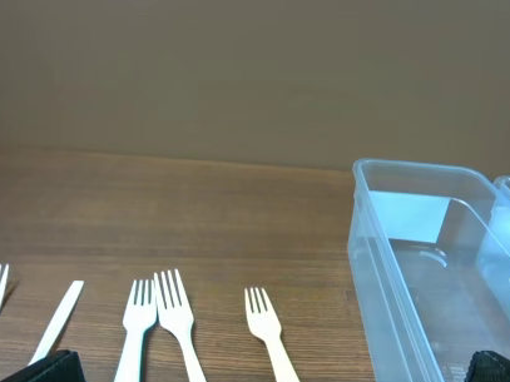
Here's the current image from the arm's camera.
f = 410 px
### which way do i move the gripper sideways to get away from the container at pixel (471, 287)?
A: right
B: left
B: left

### Would going 100 millimetres forward take the gripper's fingertips beyond the container at pixel (471, 287)?
A: Yes
B: No
B: No

